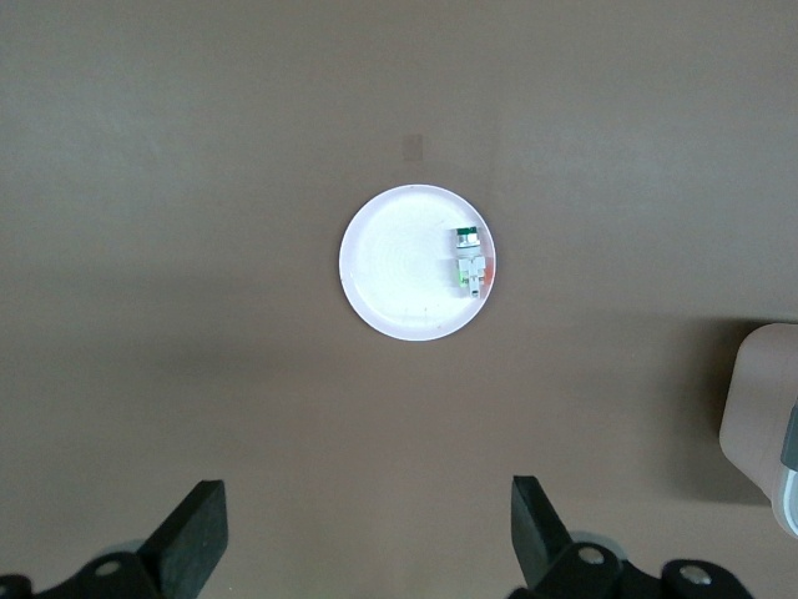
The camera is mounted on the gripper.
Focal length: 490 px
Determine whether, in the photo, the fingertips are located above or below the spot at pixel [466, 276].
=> Below.
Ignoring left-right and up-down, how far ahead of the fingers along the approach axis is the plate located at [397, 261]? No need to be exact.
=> Roughly 43 cm.
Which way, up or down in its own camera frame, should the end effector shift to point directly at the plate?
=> Up.
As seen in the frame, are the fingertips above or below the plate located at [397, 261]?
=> Below.
